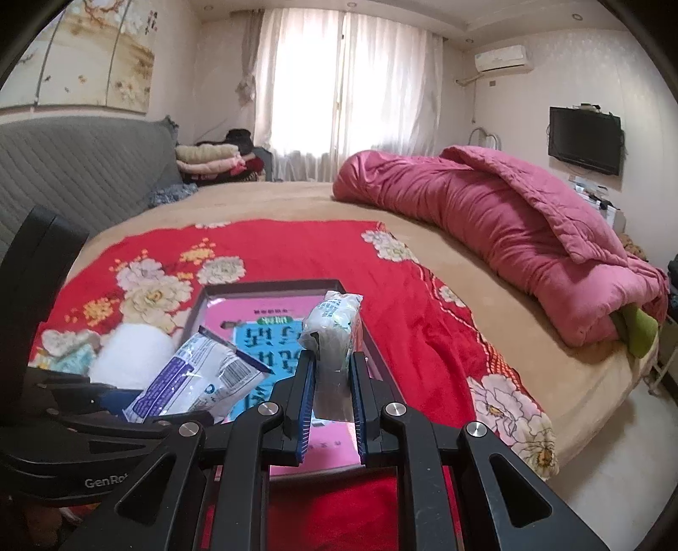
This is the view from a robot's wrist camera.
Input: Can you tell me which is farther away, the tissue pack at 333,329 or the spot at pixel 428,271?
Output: the spot at pixel 428,271
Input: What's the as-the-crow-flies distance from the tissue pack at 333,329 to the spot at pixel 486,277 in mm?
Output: 582 mm
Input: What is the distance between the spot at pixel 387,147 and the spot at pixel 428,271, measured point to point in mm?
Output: 2721 mm
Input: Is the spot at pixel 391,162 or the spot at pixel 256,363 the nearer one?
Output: the spot at pixel 256,363
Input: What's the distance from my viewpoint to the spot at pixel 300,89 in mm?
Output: 2132 mm
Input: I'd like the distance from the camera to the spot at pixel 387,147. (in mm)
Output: 2681 mm
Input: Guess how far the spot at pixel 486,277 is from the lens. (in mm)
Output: 558 mm
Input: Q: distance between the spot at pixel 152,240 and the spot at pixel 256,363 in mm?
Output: 683 mm
